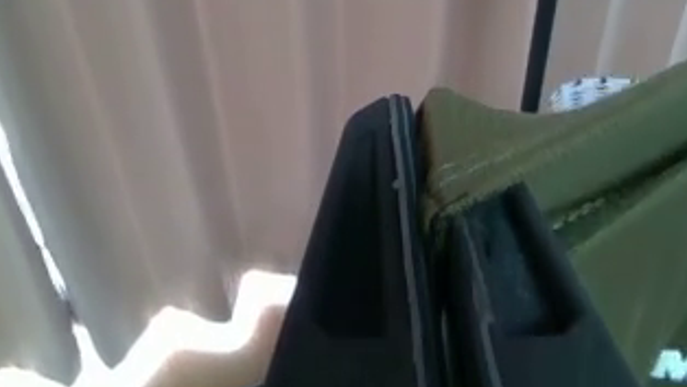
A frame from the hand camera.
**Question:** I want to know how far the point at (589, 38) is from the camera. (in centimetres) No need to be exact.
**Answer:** Maybe 124 centimetres.

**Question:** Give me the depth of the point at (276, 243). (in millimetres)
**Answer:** Maybe 1235 millimetres.

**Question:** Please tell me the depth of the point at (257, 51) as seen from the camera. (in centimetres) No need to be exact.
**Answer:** Roughly 98 centimetres.

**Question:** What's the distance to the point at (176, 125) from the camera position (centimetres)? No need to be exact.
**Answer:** The point at (176, 125) sits about 97 centimetres away.

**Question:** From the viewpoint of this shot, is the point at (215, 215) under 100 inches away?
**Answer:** yes

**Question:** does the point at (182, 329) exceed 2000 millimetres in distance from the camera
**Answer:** no

